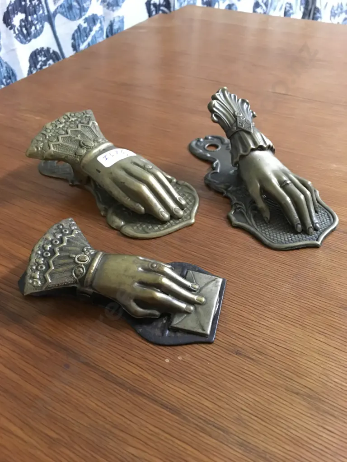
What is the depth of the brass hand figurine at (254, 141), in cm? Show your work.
Opposite edges: (208, 104), (318, 247)
Physical size ≈ 12.2 cm
Size in the image = √((318 - 208)² + (247 - 104)²) = 180 px
Focal length ≈ 390 px
Depth = focal length × physical size / size in the image = 390 × 12.2 / 180 = 26.4 cm
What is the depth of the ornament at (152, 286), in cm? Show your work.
Opposite edges: (31, 250), (218, 321)
Physical size ≈ 10.1 cm
Size in the image = √((218 - 31)² + (321 - 250)²) = 200 px
Depth = focal length × physical size / size in the image = 390 × 10.1 / 200 = 19.7 cm
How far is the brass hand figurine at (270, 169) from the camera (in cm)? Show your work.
Opposite edges: (210, 99), (313, 233)
Physical size ≈ 11.2 cm
Size in the image = √((313 - 210)² + (233 - 99)²) = 169 px
Depth = focal length × physical size / size in the image = 390 × 11.2 / 169 = 25.8 cm
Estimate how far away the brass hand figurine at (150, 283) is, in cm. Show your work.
Opposite edges: (31, 251), (217, 322)
Physical size ≈ 10.1 cm
Size in the image = √((217 - 31)² + (322 - 251)²) = 199 px
Depth = focal length × physical size / size in the image = 390 × 10.1 / 199 = 19.8 cm
